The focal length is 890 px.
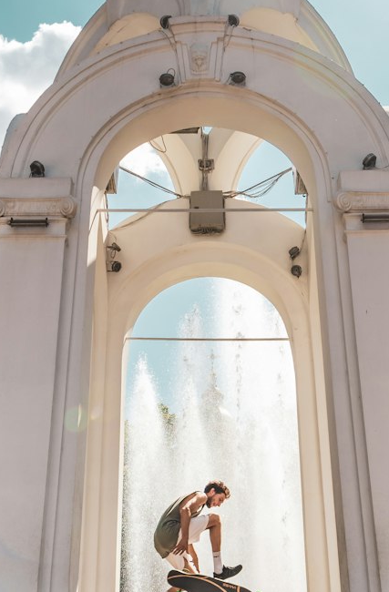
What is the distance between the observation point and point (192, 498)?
33.4 feet

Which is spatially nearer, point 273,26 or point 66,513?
point 66,513

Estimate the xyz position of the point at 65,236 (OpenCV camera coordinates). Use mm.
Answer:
(-1499, -693, 10330)

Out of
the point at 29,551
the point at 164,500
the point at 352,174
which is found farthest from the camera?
the point at 164,500

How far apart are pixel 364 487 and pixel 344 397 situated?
0.99m

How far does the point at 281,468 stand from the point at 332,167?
20.0 ft

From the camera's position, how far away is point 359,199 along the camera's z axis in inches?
408

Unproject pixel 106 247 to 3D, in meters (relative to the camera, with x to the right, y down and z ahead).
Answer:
(-1.34, -0.74, 13.46)

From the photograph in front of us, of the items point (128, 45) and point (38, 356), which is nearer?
point (38, 356)

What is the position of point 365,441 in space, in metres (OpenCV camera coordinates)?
(1.76, 1.49, 9.16)

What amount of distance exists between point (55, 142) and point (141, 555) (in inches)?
347

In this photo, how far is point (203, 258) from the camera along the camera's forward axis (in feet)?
46.5

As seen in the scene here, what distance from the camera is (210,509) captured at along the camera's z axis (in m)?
10.8

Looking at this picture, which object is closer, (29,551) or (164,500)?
(29,551)

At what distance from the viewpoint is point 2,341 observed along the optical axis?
973cm

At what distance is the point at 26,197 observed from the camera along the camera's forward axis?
10440 millimetres

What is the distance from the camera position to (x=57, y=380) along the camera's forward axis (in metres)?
9.55

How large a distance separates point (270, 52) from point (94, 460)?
232 inches

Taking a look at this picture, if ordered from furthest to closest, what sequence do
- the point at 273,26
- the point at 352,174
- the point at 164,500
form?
the point at 164,500, the point at 273,26, the point at 352,174

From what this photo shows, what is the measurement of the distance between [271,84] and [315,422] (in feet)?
15.4

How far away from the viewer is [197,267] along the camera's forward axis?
14.1m

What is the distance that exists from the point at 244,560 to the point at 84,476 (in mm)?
5640

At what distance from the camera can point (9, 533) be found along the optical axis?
8740 mm
